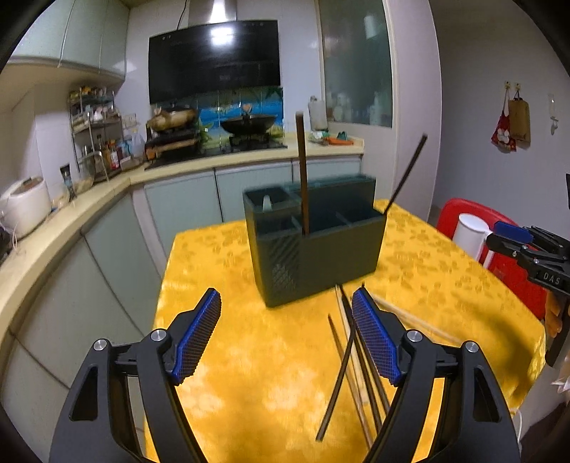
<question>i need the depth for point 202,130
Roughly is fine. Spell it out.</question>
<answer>one hundred thirty centimetres</answer>
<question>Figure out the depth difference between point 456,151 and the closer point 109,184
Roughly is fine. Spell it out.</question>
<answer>eighty-one centimetres</answer>
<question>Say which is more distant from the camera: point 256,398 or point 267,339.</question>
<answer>point 267,339</answer>
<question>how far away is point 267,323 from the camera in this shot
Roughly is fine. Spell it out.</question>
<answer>thirty centimetres</answer>
